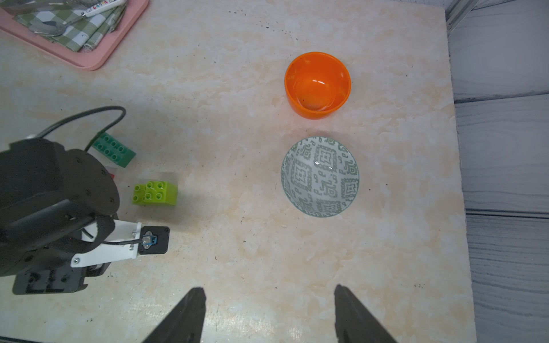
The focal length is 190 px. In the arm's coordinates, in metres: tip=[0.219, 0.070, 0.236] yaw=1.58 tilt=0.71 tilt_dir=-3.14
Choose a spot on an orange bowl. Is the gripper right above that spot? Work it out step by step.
Orange bowl: pixel (317, 79)
Going straight down, the gripper lands at: (270, 251)
Offset right in the picture: about 0.080 m
Offset up in the picture: about 0.275 m
Picture right, in the arm's axes = (cos(yaw), sin(yaw)) = (cos(1.58), sin(1.58)) = (-0.009, 1.000)
Picture up, in the arm's axes = (-sin(yaw), cos(yaw)) = (-1.000, -0.009)
Move = offset right * picture right + offset up * picture up = 0.080 * (-0.009, 1.000) + 0.275 * (-1.000, -0.009) = (-0.276, 0.078) m
Goal = tip + move = (0.219, 0.070) + (-0.276, 0.078) = (-0.057, 0.148) m
Length of the move = sqrt((-0.276)^2 + 0.078^2) = 0.287 m
Lined up (within 0.02 m)? 0.287 >= 0.02, so no
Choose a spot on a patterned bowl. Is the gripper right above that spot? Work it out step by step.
Patterned bowl: pixel (319, 173)
Going straight down, the gripper lands at: (270, 251)
Offset right in the picture: about 0.079 m
Offset up in the picture: about 0.116 m
Picture right, in the arm's axes = (cos(yaw), sin(yaw)) = (cos(1.58), sin(1.58)) = (-0.009, 1.000)
Picture up, in the arm's axes = (-sin(yaw), cos(yaw)) = (-1.000, -0.009)
Move = offset right * picture right + offset up * picture up = 0.079 * (-0.009, 1.000) + 0.116 * (-1.000, -0.009) = (-0.117, 0.078) m
Goal = tip + move = (0.219, 0.070) + (-0.117, 0.078) = (0.102, 0.148) m
Length of the move = sqrt((-0.117)^2 + 0.078^2) = 0.141 m
Lined up (within 0.02 m)? 0.141 >= 0.02, so no
